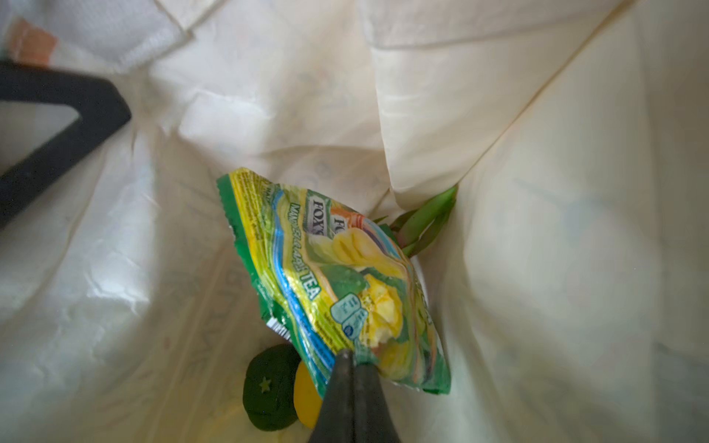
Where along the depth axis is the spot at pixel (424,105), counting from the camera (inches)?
Approximately 3.4 inches
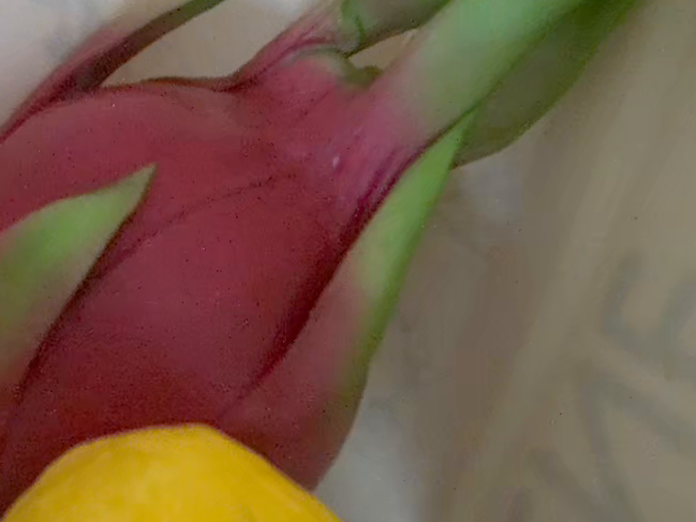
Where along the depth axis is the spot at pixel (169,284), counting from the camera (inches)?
Approximately 4.0 inches
